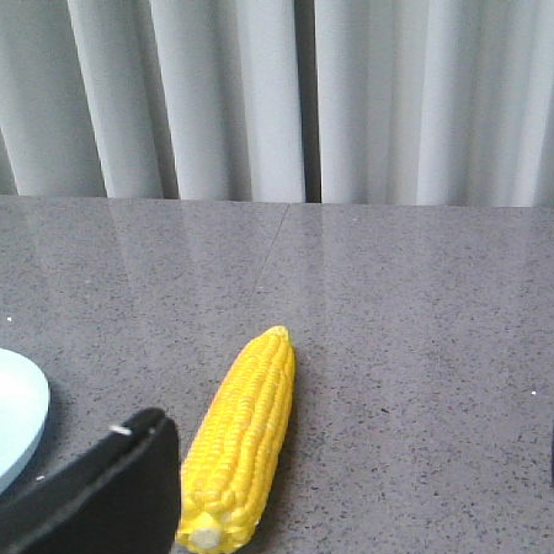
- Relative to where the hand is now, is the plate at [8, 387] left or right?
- From what I can see, left.
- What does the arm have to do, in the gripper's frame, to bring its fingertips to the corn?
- 6.8 cm left, 12.3 cm down and 15.4 cm forward.
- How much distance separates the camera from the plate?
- It's about 41.9 cm away.
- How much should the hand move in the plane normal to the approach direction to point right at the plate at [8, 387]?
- Move 24.5 cm left and 14.4 cm down.
